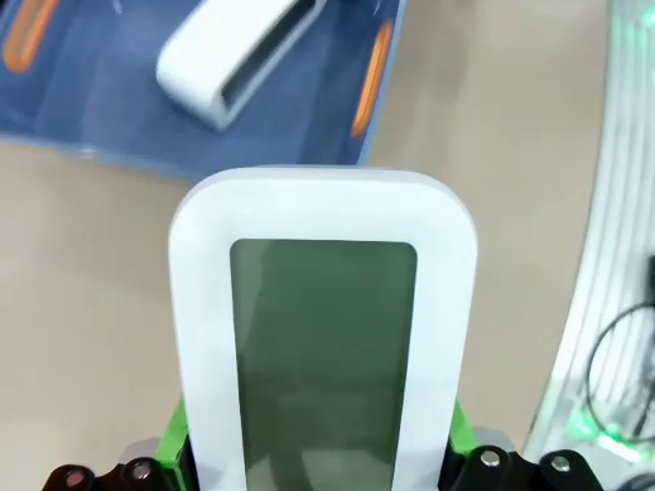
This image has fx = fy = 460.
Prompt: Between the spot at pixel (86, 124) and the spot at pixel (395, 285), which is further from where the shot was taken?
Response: The spot at pixel (86, 124)

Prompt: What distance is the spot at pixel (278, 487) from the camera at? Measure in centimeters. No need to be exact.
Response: About 11 cm

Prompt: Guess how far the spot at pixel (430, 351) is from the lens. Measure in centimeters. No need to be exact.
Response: About 10 cm

